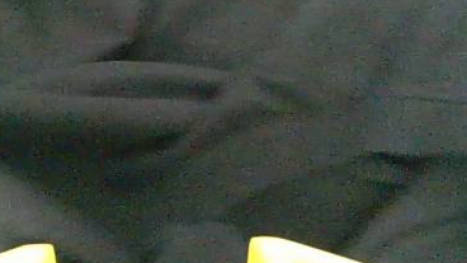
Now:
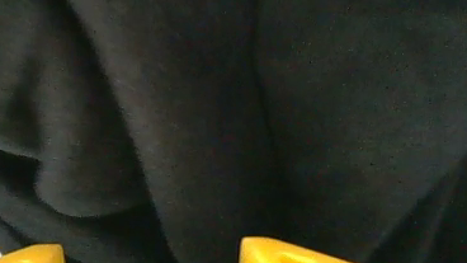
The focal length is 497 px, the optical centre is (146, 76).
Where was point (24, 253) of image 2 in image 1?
on the gripper
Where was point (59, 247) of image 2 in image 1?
on the gripper
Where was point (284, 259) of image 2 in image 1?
on the gripper
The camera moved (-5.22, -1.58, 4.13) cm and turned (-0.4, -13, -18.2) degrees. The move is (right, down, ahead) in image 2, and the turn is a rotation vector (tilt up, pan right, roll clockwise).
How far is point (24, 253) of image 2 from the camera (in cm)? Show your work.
In image 1: it moves with the camera, so can't triangulate
Estimated depth ≈ 8.5 cm
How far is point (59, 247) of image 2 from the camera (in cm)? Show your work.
In image 1: it moves with the camera, so can't triangulate
Estimated depth ≈ 9.0 cm
